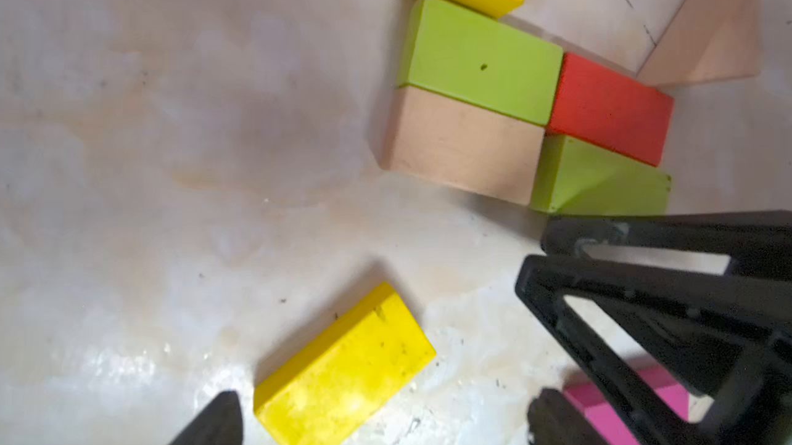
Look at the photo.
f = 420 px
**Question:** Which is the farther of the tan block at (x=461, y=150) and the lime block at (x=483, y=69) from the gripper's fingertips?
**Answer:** lime block

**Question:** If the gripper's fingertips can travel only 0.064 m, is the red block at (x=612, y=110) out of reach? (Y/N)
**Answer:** Y.

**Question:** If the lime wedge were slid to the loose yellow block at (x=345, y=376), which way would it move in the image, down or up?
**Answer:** down

